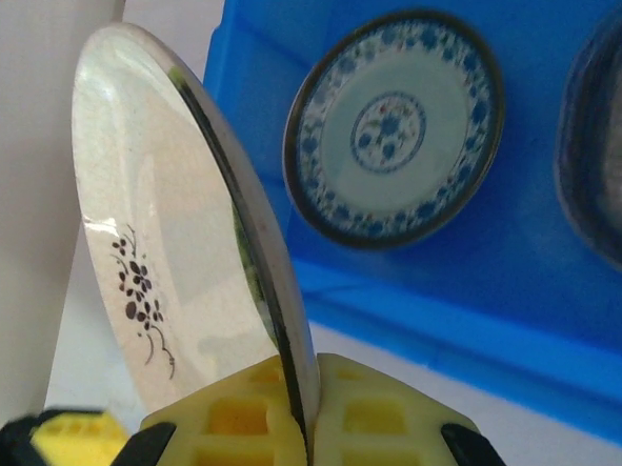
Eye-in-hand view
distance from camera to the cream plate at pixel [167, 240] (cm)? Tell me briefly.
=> The cream plate at pixel [167, 240] has a depth from the camera of 15.8cm.
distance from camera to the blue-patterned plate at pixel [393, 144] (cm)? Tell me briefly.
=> The blue-patterned plate at pixel [393, 144] has a depth from the camera of 26.6cm.
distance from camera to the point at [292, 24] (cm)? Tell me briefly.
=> The point at [292, 24] has a depth from the camera of 29.7cm.
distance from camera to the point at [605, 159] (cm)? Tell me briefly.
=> The point at [605, 159] has a depth from the camera of 20.2cm.
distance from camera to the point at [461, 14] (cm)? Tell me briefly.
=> The point at [461, 14] has a depth from the camera of 26.7cm.
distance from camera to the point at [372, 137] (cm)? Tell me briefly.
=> The point at [372, 137] has a depth from the camera of 27.7cm.
